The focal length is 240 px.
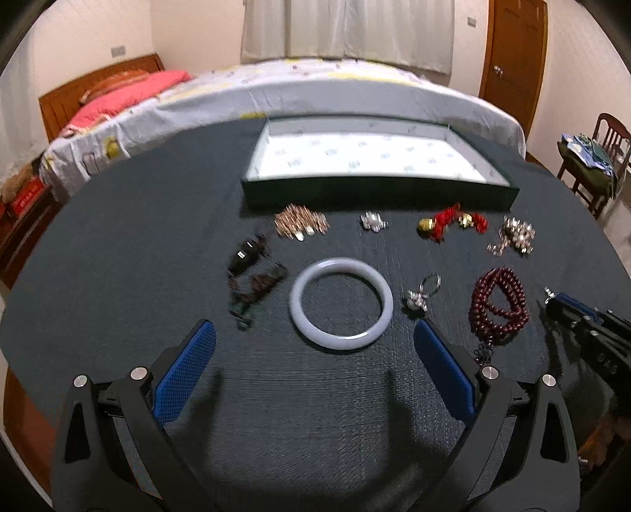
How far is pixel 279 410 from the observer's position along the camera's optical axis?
0.380 ft

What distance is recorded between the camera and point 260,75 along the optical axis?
721 mm

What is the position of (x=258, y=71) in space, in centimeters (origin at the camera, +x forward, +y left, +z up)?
(86.5, 26.6, 84.6)

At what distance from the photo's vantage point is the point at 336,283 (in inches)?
6.90

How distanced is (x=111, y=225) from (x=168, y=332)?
20.6 centimetres

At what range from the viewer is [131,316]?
0.495 ft

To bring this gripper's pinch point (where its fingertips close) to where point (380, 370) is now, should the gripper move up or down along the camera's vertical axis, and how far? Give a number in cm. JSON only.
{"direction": "down", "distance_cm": 3.5}

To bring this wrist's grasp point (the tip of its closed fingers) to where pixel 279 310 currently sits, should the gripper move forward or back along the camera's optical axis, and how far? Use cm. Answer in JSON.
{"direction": "forward", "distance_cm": 3.0}

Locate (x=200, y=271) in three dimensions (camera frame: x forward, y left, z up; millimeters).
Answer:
(182, 94, -14)

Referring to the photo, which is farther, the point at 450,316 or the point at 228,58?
the point at 228,58

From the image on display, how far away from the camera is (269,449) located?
99 mm

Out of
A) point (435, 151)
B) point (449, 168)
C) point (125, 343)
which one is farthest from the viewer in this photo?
point (435, 151)

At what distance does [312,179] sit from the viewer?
0.210m

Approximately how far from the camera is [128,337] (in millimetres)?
138

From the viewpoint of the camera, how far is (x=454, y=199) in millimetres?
229

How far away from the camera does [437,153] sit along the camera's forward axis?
13.04 inches

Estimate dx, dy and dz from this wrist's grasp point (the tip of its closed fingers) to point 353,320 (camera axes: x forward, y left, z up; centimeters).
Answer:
(2.5, -2.5, -0.8)

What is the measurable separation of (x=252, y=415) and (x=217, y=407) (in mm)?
22

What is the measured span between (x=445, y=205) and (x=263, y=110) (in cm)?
52.1

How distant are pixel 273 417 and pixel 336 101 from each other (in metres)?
0.632

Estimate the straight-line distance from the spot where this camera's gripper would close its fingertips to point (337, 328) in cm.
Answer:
2.9

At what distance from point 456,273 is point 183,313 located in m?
0.218

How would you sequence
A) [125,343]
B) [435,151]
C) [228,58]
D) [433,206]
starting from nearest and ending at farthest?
[125,343] < [433,206] < [435,151] < [228,58]

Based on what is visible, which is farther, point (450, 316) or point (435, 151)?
point (435, 151)

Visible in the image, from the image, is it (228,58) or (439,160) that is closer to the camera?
(439,160)

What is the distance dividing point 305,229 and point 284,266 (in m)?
0.043

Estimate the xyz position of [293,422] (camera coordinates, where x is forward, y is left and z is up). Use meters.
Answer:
(0.111, 0.013, -0.093)
